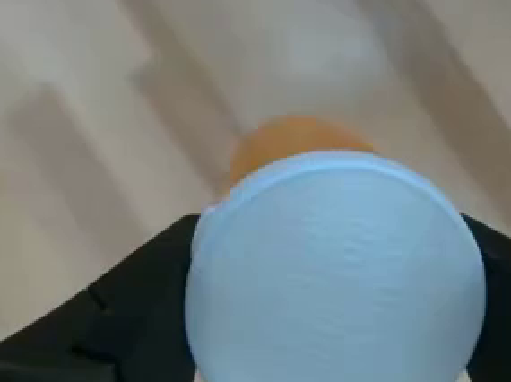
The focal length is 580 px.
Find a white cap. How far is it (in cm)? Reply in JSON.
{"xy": [337, 298], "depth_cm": 8.4}
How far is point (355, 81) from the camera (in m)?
0.195
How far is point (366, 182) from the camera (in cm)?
8.1
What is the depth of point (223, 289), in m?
0.083
